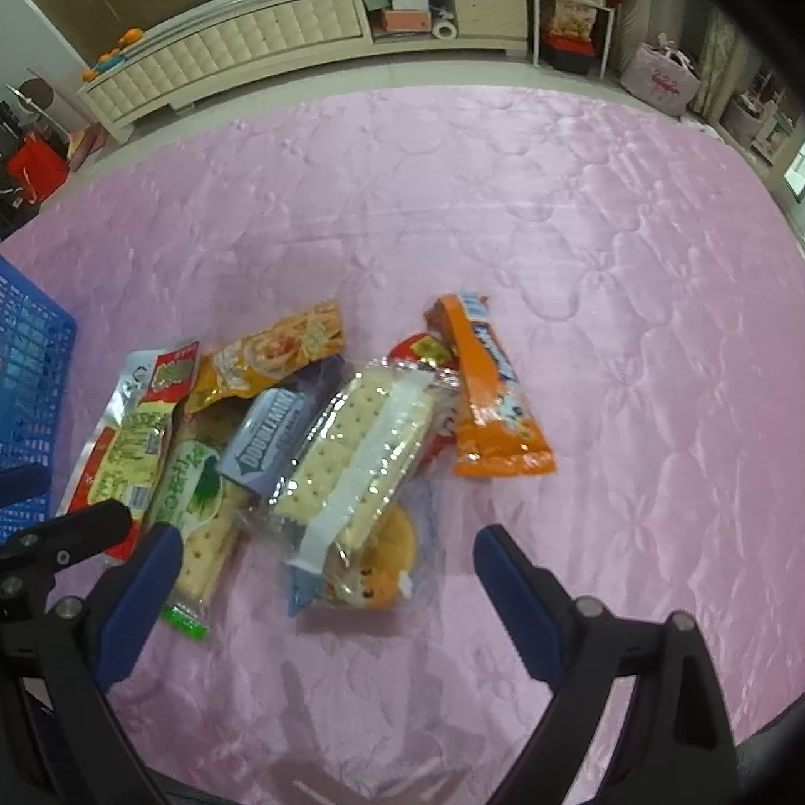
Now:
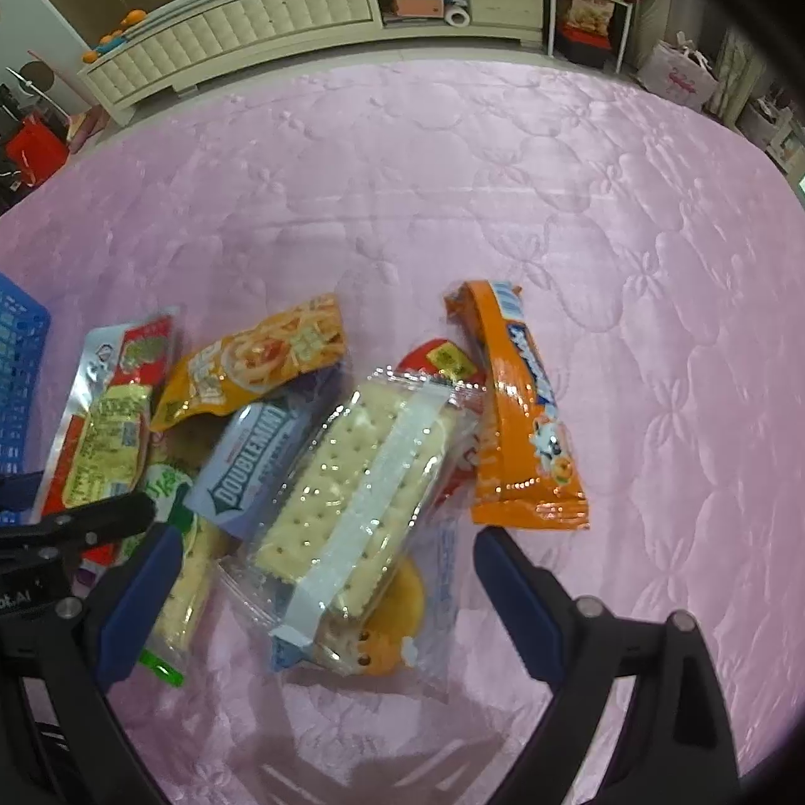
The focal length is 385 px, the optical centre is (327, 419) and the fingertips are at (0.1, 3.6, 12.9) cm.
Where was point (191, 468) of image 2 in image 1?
[218, 444]
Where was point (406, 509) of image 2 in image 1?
[397, 464]
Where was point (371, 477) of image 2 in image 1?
[368, 440]
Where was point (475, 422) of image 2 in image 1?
[452, 398]
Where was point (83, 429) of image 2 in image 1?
[113, 439]
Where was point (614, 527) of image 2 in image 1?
[579, 482]
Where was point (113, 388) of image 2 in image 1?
[143, 404]
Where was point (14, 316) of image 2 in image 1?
[46, 322]
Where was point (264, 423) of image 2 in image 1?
[279, 403]
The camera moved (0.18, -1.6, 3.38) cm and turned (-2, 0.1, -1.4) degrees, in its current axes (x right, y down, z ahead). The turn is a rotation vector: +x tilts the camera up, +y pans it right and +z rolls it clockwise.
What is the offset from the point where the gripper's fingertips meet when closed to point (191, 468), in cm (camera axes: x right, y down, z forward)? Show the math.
Same point in image 1: (218, 444)
Lens distortion: small
Without the rotation = (218, 444) rotated by (2, -0.1, 1.4) degrees = (217, 428)
Disparity in y = 428 - 468 = -40 px
Pixels from centre = 428 - 419 = 9 px
Depth = (focal length * move down - pixels from centre * move ahead) / disparity = (385 * (-1.6) - 9 * 3.38) / (-40) = (-616 - 30.42) / (-40) = -646.42 / (-40) = 16.2 cm
Right of the camera ~ -6.0 cm
Down from the camera ~ 2.2 cm
From the fingertips = (right, down, depth) - fingertips = (-6.0, 2.2, 16.2) - (0.1, 3.6, 12.9) = (-6.1, -1.4, 3.3) cm
If I closed now, would that point be between the fingertips? no
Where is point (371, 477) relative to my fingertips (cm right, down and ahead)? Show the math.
Same point in image 1: (368, 440)
Lens distortion: small
Without the rotation = (368, 440) rotated by (2, -0.1, 1.4) degrees = (367, 428)
Disparity in y = 428 - 477 = -49 px
Pixels from centre = 428 - 419 = 9 px
Depth = (focal length * move down - pixels from centre * move ahead) / disparity = (385 * (-1.6) - 9 * 3.38) / (-49) = (-616 - 30.42) / (-49) = -646.42 / (-49) = 13.2 cm
Right of the camera = (x - centre x) * depth / focal length = (371 - 327) * 13.2 / 385 = 1.5 cm
Down from the camera = (y - centre y) * depth / focal length = (477 - 419) * 13.2 / 385 = 2.0 cm
From the fingertips = (right, down, depth) - fingertips = (1.5, 2.0, 13.2) - (0.1, 3.6, 12.9) = (1.4, -1.6, 0.3) cm
If I closed now, would that point be between the fingertips? maybe
